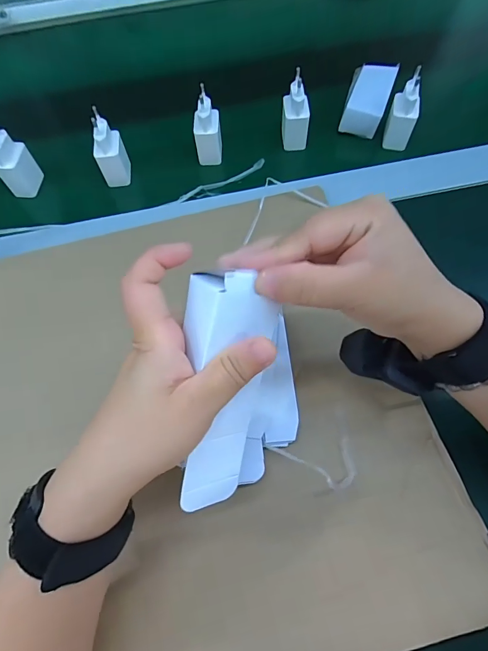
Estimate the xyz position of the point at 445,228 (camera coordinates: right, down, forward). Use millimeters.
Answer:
(290, -140, 551)

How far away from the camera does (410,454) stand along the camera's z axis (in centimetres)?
30.2

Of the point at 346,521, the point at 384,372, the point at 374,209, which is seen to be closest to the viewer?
the point at 374,209

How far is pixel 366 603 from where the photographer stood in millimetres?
268

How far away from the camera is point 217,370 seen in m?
0.187

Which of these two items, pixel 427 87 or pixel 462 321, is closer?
pixel 462 321

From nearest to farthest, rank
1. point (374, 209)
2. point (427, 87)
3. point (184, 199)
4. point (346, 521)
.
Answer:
point (374, 209), point (346, 521), point (184, 199), point (427, 87)

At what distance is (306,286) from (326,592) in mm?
236

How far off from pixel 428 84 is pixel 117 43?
574mm

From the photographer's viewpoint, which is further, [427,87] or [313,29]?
[313,29]

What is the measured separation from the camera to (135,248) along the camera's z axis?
0.427m

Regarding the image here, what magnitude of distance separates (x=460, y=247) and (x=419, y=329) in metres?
0.398

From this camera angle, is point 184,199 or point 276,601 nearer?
point 276,601

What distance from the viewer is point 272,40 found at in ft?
2.373

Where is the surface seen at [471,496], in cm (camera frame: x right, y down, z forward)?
(16.6, 12.5, 27.9)

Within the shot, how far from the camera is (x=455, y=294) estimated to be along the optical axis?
20.5 cm

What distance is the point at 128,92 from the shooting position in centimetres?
57.6

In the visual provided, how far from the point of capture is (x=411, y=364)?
9.78 inches

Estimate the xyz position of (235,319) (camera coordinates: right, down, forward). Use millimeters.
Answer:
(-4, -3, 193)

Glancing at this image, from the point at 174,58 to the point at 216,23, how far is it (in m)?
0.104

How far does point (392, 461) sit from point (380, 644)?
0.118 metres

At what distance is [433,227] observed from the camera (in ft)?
1.869
